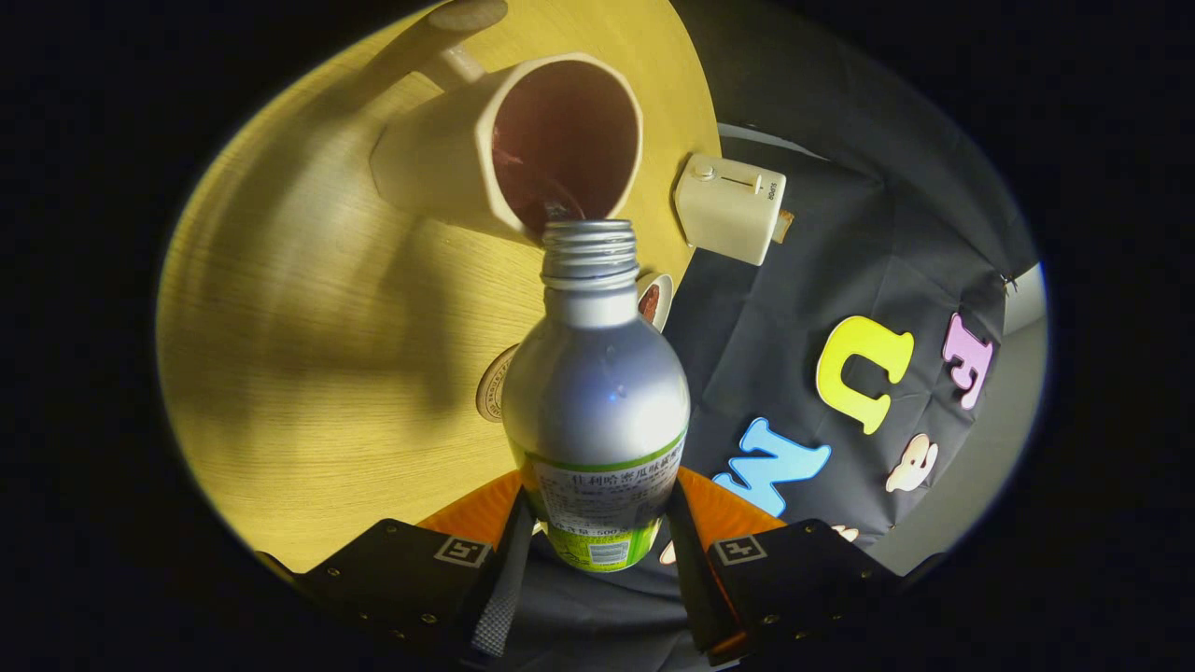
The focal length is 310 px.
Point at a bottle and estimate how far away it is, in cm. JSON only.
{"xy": [595, 388], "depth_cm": 7.6}
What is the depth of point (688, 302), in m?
0.729
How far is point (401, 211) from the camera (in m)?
0.121
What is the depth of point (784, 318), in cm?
65.5
